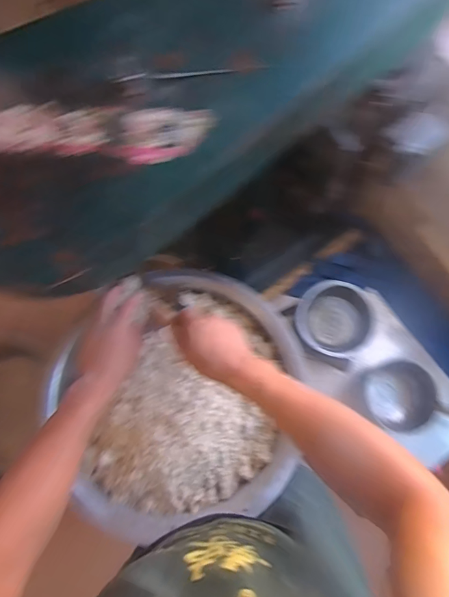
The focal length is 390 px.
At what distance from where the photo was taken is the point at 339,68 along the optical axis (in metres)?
0.434

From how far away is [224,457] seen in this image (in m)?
0.676

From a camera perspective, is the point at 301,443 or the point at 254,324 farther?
the point at 254,324

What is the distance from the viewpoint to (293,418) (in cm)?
43.5

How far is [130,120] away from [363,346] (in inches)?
29.45

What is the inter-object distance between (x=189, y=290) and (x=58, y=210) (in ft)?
1.227

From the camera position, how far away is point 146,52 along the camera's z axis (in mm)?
425

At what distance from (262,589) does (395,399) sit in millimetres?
709

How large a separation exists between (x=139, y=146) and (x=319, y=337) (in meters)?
0.718

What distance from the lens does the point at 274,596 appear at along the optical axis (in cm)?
31.7

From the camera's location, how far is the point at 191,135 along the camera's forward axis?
407 mm

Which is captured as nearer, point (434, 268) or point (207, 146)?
point (207, 146)

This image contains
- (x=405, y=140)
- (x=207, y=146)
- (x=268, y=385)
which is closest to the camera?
(x=207, y=146)

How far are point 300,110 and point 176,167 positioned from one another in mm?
159

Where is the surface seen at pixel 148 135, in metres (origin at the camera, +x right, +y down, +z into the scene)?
(-0.079, -0.170, 0.408)

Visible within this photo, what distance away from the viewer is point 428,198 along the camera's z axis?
906 millimetres

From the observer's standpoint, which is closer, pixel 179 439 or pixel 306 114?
pixel 306 114

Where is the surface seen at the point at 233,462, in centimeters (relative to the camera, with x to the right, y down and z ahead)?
(1.6, 28.6, 68.2)

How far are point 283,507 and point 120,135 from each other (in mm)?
561

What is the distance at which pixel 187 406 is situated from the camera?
2.164ft

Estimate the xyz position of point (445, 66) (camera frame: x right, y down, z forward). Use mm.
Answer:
(378, -397, 673)

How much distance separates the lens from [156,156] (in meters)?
0.400

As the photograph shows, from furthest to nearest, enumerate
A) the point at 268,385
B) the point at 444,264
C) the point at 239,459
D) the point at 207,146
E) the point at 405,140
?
1. the point at 444,264
2. the point at 239,459
3. the point at 405,140
4. the point at 268,385
5. the point at 207,146
